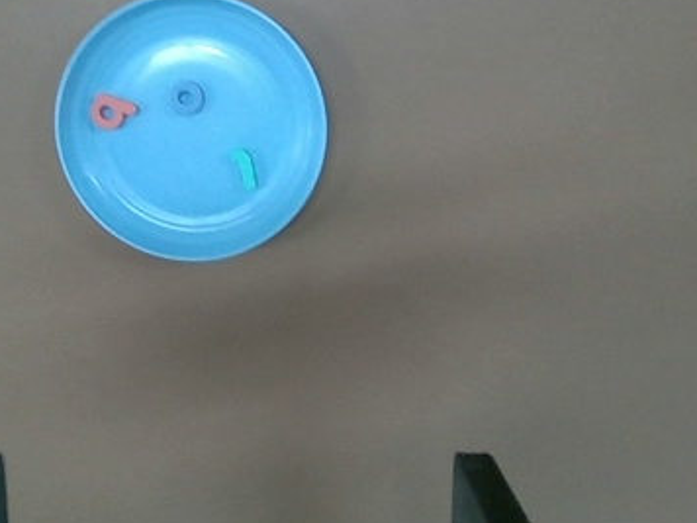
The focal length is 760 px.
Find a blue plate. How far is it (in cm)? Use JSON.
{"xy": [139, 222], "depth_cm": 57.7}
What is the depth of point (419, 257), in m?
0.595
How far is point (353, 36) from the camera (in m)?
0.563
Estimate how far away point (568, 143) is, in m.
0.577
